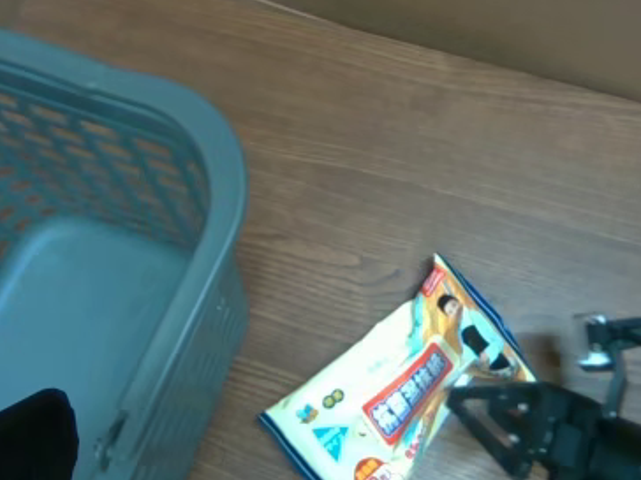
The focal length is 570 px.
<question>As seen in the photo, which lies farther from the camera: the surface at <513, 347> or the surface at <134, 16>? Reply in plain English.</question>
<answer>For the surface at <513, 347> versus the surface at <134, 16>, the deeper object is the surface at <134, 16>.</answer>
<question>Could you tell me how far apart the surface at <423, 259> and the surface at <138, 176> really are? (in metres) Round it. Reply in plain English.</question>
<answer>Measured in 3D, the distance from the surface at <423, 259> to the surface at <138, 176> is 0.28 meters.</answer>
<question>Measured from the camera, is the surface at <196, 69> farther than the surface at <138, 176>?</question>
<answer>yes</answer>
<question>How far does the surface at <464, 127> lie from the point of view of this shot? (in metres) Round it. Reply in plain English.</question>
<answer>Relative to the camera, the surface at <464, 127> sits at a depth of 0.59 meters.</answer>
<question>What depth would a depth sensor at the camera report for the surface at <302, 206>? (in metres) Round it. Reply in plain English.</question>
<answer>The surface at <302, 206> appears at a camera distance of 0.58 meters.</answer>
